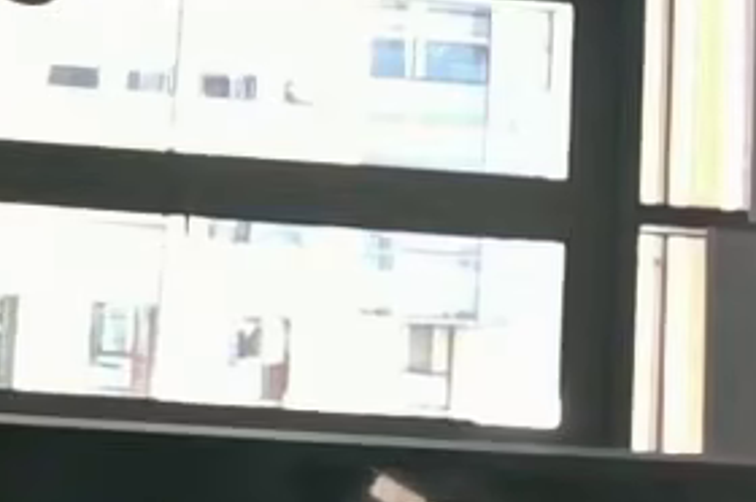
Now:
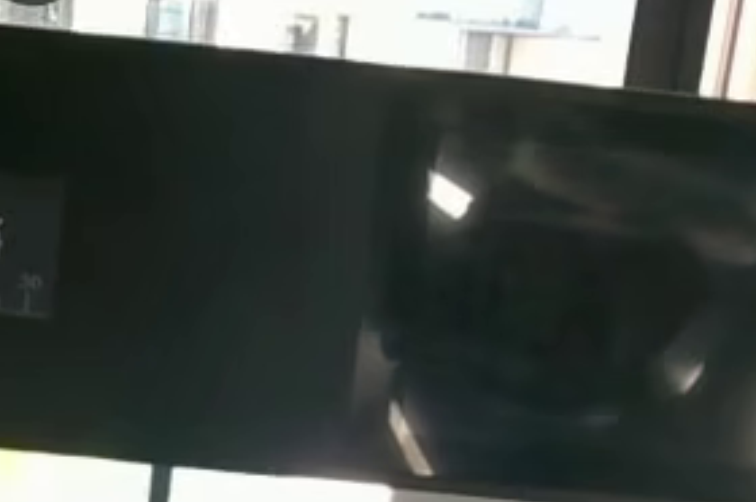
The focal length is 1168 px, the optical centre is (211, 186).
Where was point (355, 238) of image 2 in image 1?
out of view
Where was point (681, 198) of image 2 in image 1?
out of view
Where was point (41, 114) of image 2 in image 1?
out of view
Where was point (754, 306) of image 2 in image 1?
out of view
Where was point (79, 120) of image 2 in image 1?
out of view
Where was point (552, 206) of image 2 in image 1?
out of view
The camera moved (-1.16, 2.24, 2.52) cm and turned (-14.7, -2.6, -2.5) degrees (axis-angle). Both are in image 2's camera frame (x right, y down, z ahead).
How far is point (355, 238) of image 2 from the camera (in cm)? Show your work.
In image 1: out of view, so can't triangulate
Depth by eye ≈ 37.7 cm
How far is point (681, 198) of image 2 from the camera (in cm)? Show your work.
In image 1: out of view, so can't triangulate
Depth by eye ≈ 36.9 cm
